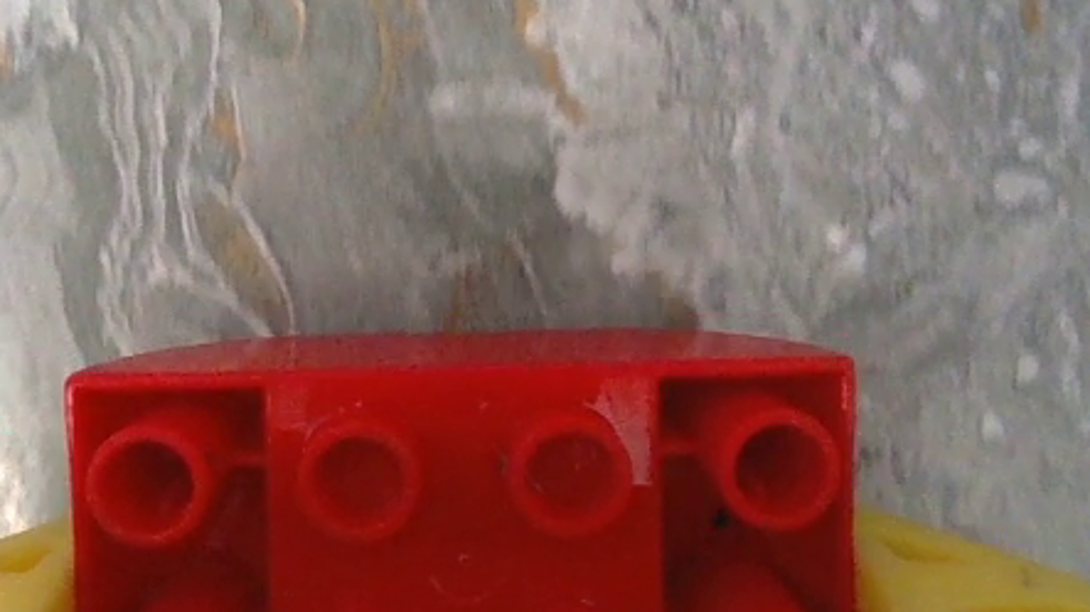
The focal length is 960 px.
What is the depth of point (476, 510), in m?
0.074
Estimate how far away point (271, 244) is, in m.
0.096
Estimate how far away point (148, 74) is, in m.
0.096
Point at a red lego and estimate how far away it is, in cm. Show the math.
Pixel: (434, 541)
Endpoints: (76, 553), (848, 531)
Size in the image = √((848 − 76)² + (553 − 531)²) = 772 px
Physical size ≈ 6.1 cm
Distance from the camera = focal length × physical size ÷ size in the image = 960 × 6.1 ÷ 772 = 7.6 cm
